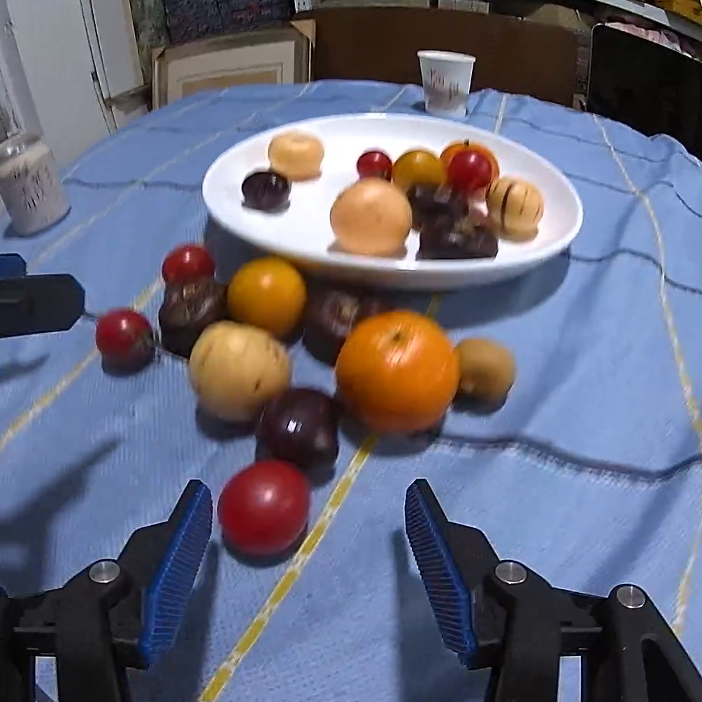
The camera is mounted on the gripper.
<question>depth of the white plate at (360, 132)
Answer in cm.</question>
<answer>34.1 centimeters</answer>
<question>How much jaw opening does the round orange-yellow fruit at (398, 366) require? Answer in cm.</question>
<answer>4.6 centimeters</answer>
